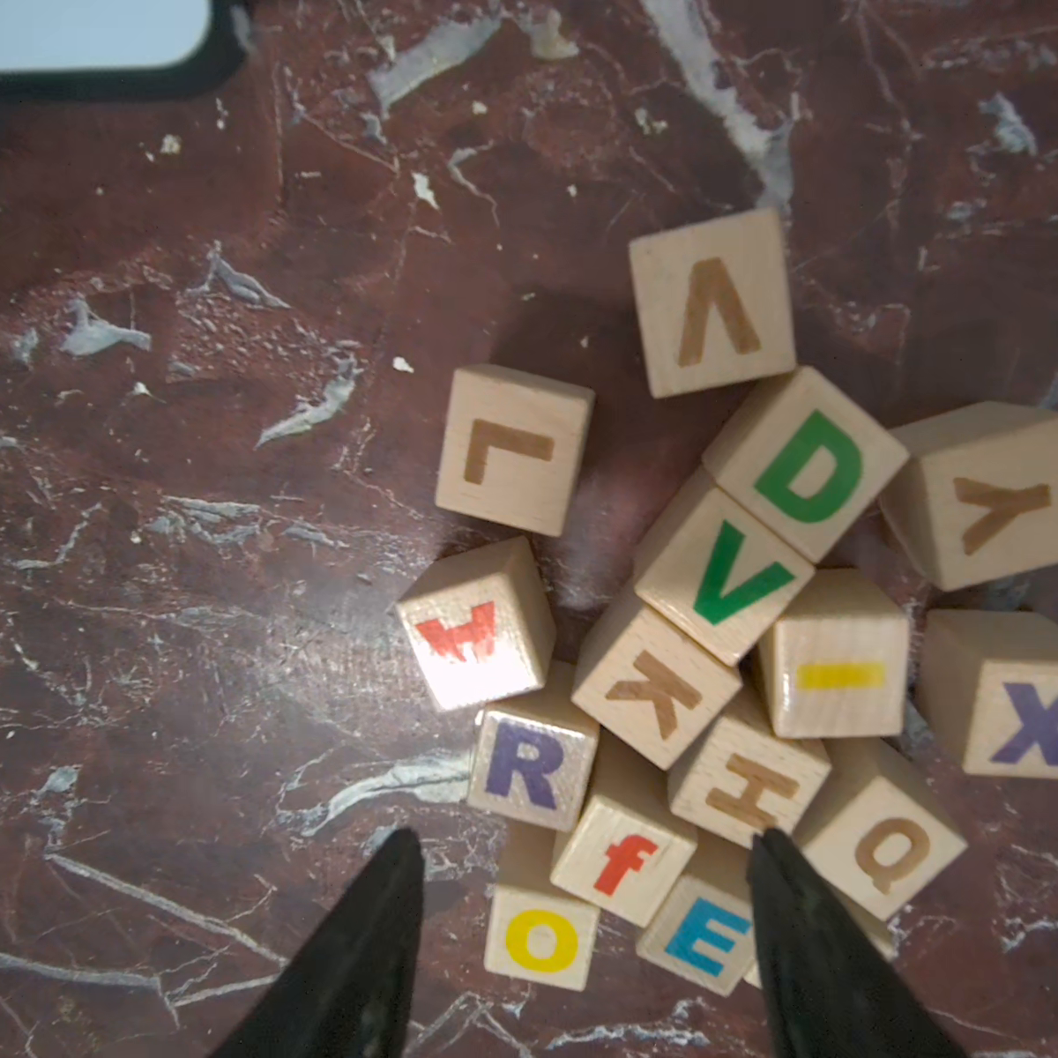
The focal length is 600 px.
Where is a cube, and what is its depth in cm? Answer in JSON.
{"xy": [1017, 689], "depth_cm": 13.7}
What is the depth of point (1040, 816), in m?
0.177
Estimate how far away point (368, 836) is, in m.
0.198
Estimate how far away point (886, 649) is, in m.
0.136
